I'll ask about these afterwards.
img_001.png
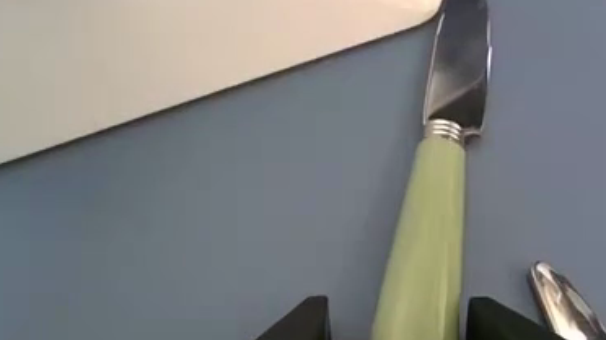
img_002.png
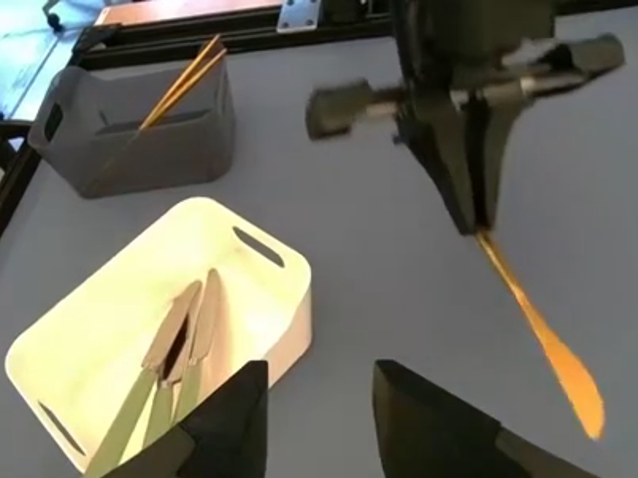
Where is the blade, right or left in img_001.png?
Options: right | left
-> right
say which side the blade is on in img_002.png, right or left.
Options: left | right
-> left
